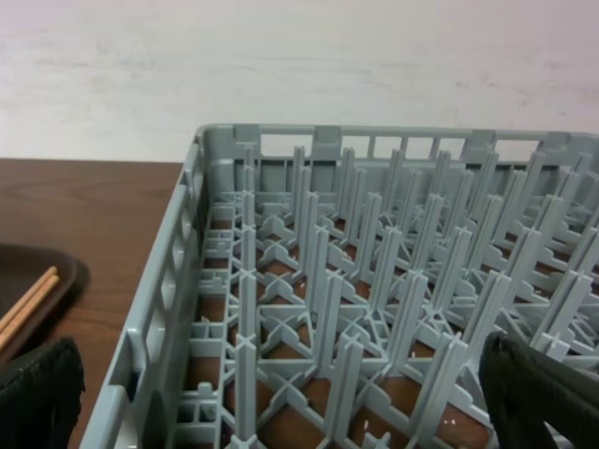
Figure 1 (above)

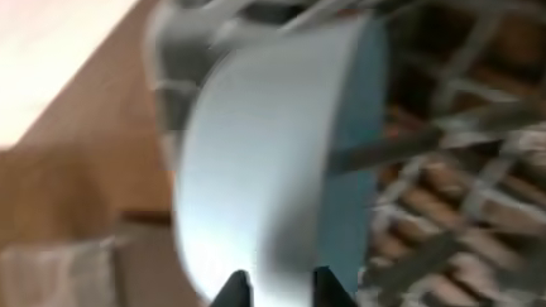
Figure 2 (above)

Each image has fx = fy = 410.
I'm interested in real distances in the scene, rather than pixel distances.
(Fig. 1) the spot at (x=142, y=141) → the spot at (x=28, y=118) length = 0.16 m
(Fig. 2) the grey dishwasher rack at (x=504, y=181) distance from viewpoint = 0.19 m
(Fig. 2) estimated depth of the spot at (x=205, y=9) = 0.23 m
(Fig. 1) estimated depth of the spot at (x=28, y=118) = 0.55 m
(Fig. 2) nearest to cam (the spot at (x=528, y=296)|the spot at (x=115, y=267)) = the spot at (x=528, y=296)
